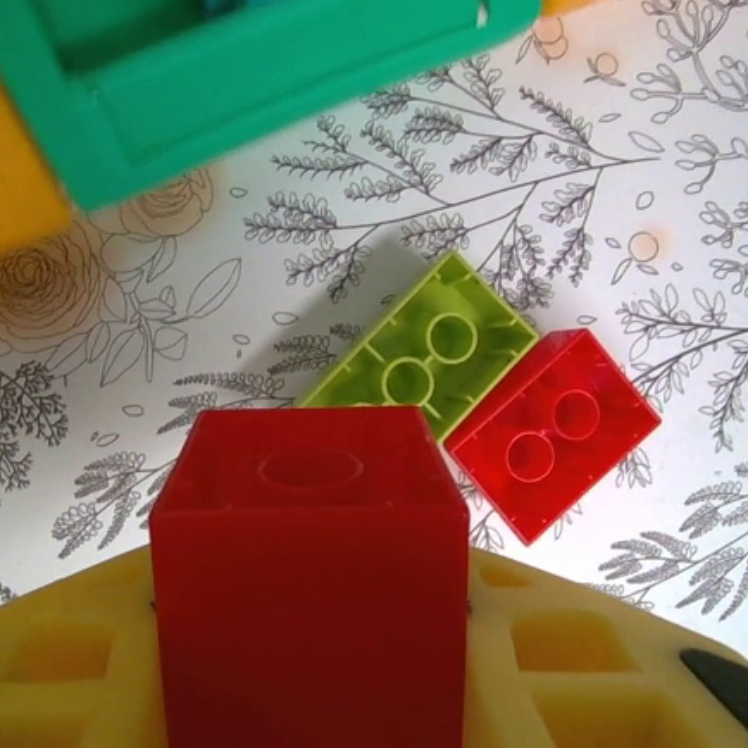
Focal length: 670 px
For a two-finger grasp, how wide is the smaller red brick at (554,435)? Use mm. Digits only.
47
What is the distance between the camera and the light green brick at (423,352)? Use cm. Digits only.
17.0
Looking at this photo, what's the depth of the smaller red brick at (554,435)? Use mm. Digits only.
171
